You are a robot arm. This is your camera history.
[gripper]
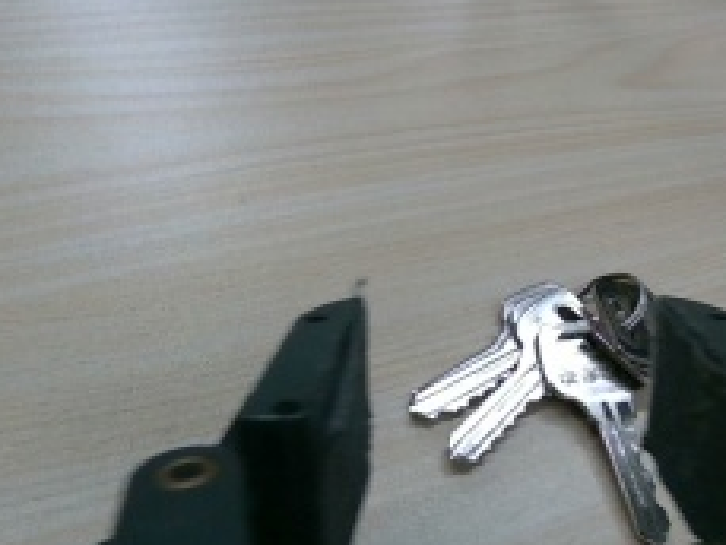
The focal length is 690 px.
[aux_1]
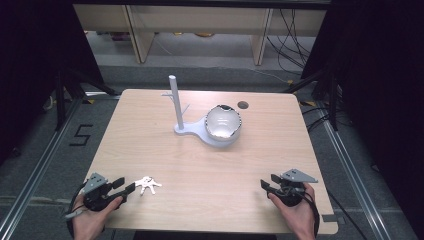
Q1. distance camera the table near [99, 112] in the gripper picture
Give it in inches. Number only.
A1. 8.0

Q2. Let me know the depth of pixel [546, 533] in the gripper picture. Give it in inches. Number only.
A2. 5.1

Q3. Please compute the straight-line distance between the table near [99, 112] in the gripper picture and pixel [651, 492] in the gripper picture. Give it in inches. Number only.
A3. 6.8

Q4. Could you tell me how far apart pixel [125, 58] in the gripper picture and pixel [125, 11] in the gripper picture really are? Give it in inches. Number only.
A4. 1.1

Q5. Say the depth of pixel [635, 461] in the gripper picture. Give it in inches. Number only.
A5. 5.5

